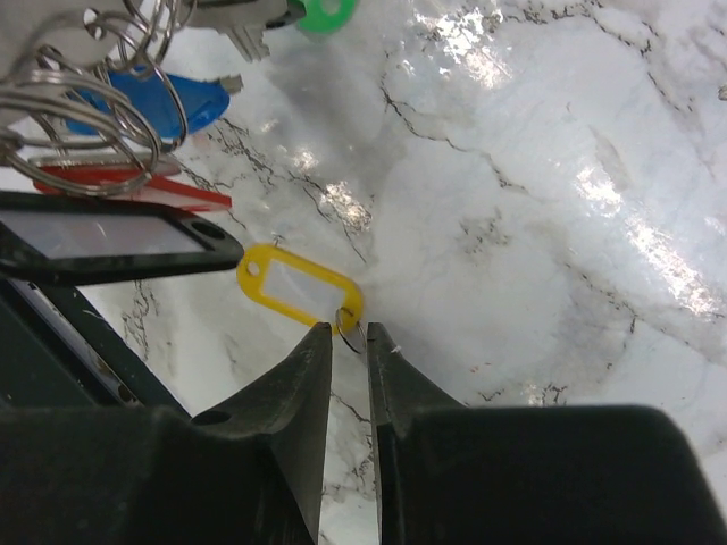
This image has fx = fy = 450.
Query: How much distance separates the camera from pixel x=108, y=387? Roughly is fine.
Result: I'd estimate 21 centimeters.
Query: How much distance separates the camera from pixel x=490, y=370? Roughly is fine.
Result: I'd estimate 15 centimeters.
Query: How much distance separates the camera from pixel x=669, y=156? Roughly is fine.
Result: I'd estimate 12 centimeters.
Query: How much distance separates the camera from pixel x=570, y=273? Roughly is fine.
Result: I'd estimate 14 centimeters.
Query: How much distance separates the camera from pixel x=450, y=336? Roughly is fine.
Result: I'd estimate 15 centimeters.
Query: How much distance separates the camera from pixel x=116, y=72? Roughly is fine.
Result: I'd estimate 11 centimeters.
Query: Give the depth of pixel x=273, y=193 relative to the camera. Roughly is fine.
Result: Somewhere near 16 centimeters.
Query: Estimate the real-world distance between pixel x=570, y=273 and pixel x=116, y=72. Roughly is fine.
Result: It's about 14 centimeters.
